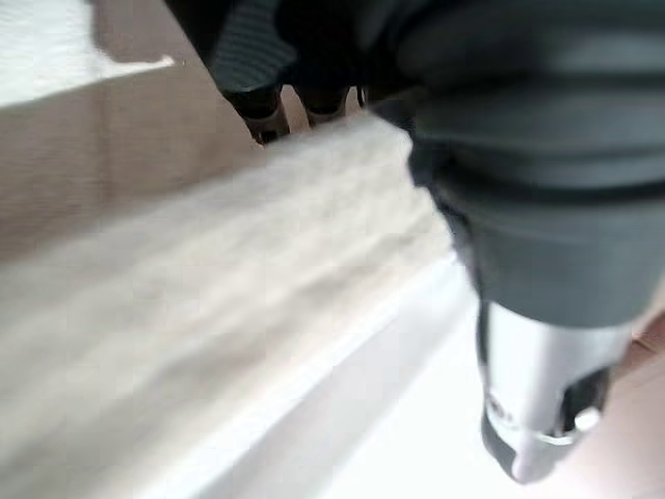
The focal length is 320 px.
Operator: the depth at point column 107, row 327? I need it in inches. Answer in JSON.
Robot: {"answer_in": 3.2}
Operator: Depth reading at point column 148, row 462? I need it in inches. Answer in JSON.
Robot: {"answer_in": 3.2}
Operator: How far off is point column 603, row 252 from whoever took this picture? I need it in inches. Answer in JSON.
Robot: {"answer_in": 3.1}
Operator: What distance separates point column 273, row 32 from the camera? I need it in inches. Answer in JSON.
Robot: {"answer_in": 3.3}
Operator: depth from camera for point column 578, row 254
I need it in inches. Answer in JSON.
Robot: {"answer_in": 3.2}
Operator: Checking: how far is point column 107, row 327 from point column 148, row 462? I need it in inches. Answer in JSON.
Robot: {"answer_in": 1.4}
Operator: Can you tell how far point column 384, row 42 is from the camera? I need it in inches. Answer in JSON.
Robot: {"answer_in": 2.9}
